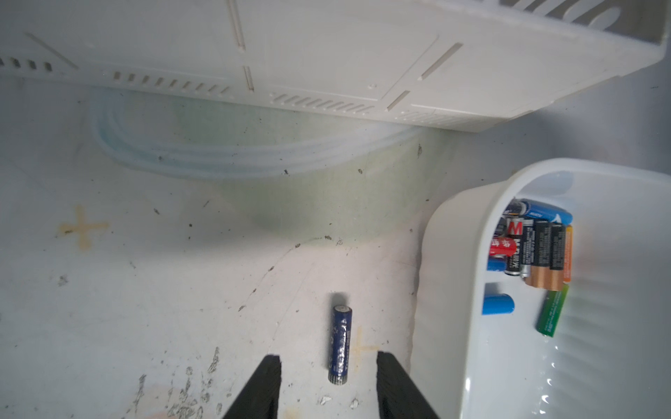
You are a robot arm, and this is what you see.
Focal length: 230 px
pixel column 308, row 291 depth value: 160 millimetres
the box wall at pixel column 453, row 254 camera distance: 127 millimetres
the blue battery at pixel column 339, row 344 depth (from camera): 156 millimetres
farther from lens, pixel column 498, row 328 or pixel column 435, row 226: pixel column 498, row 328
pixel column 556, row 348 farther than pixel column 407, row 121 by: 42 millimetres
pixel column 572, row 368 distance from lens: 190 millimetres
